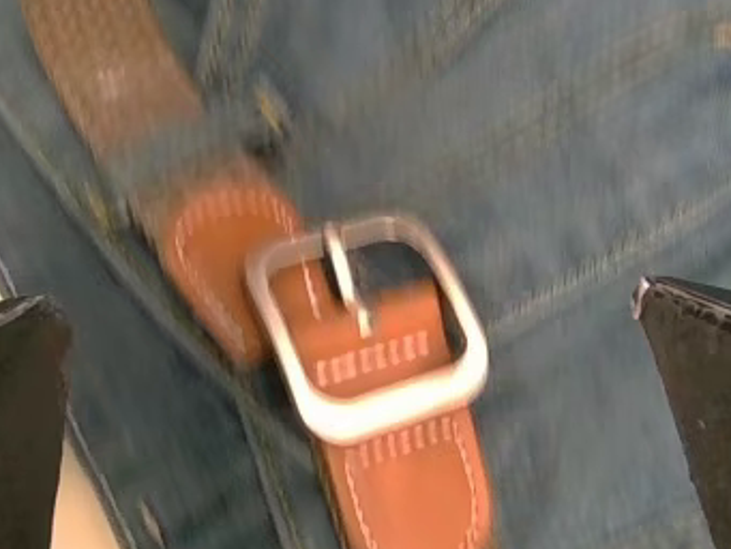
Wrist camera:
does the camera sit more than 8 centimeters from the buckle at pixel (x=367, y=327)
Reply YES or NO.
YES
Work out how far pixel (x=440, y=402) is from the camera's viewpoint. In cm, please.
16.5 centimeters
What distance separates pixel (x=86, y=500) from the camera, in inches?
6.7 inches
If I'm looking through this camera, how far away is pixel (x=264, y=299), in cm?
16.4 centimeters
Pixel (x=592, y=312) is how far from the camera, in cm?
19.6 centimeters
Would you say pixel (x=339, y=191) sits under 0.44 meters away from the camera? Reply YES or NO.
YES
